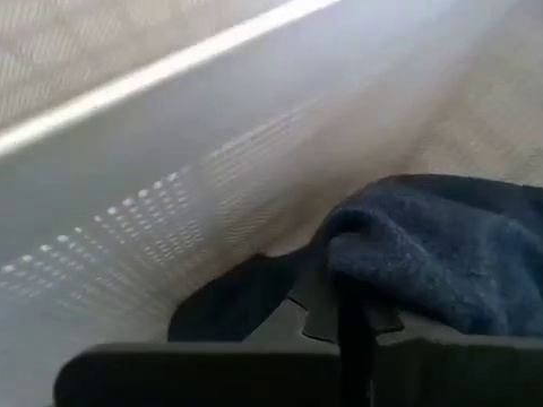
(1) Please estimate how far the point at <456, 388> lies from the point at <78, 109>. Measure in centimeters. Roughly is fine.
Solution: 7 cm
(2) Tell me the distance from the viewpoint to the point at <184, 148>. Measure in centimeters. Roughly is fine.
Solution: 9 cm
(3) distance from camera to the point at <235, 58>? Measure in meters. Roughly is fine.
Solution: 0.07 m
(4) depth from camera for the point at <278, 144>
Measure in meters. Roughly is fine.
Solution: 0.11 m
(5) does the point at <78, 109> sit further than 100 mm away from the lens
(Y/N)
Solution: N
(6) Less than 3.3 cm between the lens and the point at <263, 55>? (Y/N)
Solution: N
